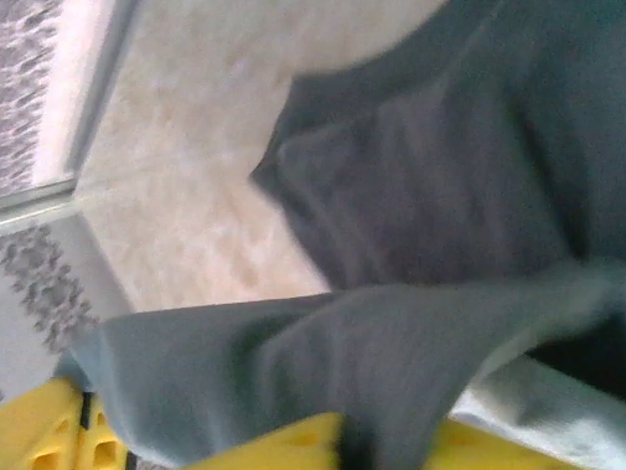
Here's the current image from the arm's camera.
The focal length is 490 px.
Guess how far the t-shirt at (x=477, y=174) is from the lens. Answer in cm. Format: JSON
Answer:
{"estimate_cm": 21.5}
If I wanted my jaws lined up with the t-shirt at (x=477, y=174), how far would I slide sideways? Answer in cm. Format: JSON Use signs: + is right.
Answer:
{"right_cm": 4.4}
To aim at the t-shirt at (x=477, y=174), must I shift up or down in what my camera sees? Format: JSON
Answer:
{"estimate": "up"}
